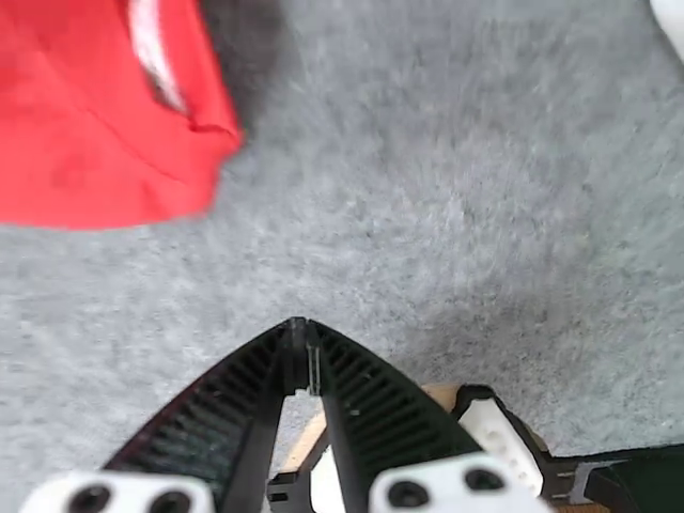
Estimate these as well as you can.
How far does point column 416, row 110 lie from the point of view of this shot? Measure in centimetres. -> About 15.9 centimetres
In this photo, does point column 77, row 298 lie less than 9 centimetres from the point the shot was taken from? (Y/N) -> N
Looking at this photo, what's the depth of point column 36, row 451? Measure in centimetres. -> About 23.1 centimetres
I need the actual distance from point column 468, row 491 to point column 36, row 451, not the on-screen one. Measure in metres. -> About 0.232 metres
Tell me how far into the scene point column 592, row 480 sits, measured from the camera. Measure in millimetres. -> About 251 millimetres
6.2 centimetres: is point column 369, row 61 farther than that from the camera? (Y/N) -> Y
